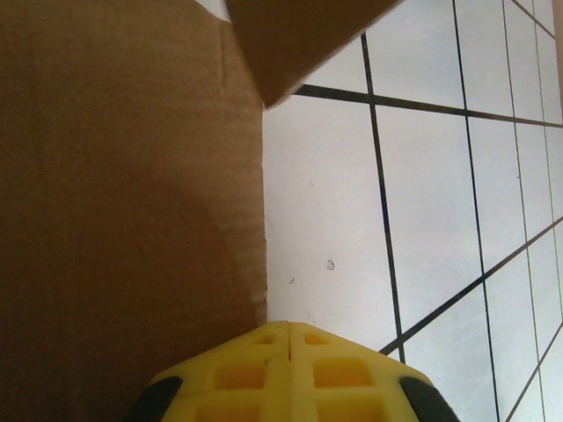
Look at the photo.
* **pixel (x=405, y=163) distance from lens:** 0.154 m
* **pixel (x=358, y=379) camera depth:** 0.071 m
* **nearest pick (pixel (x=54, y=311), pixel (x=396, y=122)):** pixel (x=54, y=311)
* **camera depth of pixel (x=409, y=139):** 0.158 m
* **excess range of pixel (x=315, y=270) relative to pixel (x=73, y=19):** 0.045 m
